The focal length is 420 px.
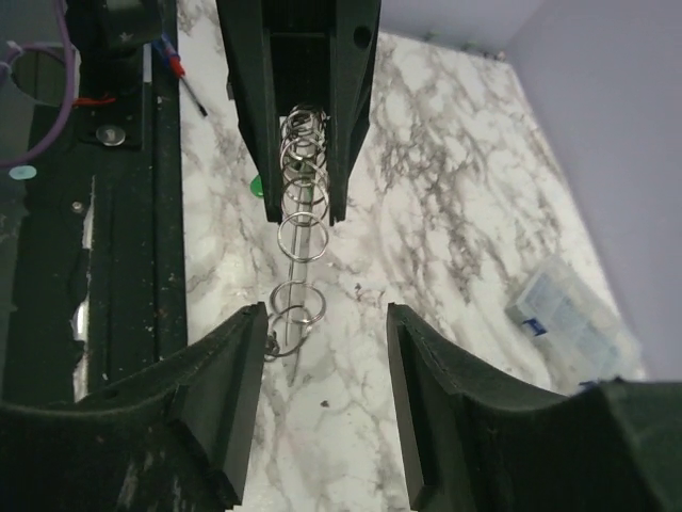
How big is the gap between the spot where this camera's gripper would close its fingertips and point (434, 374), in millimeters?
72

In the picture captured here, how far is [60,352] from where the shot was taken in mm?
386

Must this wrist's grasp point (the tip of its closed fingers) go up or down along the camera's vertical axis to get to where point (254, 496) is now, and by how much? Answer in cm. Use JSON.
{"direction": "down", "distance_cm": 20.9}

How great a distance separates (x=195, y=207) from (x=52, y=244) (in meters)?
0.150

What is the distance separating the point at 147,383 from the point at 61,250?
42.6 cm

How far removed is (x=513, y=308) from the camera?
1.977 ft

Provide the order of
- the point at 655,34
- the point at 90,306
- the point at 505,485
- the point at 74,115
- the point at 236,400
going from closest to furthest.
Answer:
the point at 505,485 → the point at 236,400 → the point at 90,306 → the point at 74,115 → the point at 655,34

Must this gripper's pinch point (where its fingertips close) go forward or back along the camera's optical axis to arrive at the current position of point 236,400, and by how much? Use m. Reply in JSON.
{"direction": "back", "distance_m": 0.050}

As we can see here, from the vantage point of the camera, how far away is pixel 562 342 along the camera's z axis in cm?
58.9

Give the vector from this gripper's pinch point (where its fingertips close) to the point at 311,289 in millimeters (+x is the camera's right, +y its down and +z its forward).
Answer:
(-34, 18, 364)

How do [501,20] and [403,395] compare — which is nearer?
[403,395]

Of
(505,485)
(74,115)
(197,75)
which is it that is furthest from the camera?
(197,75)

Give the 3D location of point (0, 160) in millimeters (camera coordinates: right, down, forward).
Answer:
(-362, -104, 435)

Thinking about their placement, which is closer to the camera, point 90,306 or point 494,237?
point 90,306

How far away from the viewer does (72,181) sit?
45.4 cm

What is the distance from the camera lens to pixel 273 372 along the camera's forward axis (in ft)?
1.492

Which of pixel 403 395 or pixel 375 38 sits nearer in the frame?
pixel 403 395

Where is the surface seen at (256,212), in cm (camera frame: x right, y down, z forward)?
(-11.1, -5.9, 52.9)

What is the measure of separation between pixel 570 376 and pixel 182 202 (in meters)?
0.594

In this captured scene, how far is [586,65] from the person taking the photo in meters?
0.787

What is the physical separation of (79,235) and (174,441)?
1.478 ft

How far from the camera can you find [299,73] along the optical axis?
219mm

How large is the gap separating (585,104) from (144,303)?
2.738 feet

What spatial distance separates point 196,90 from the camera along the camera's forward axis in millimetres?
573

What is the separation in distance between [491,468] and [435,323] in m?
0.524

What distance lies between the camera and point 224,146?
552 millimetres

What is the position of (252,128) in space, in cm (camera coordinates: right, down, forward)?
(-4.4, -6.2, 19.7)
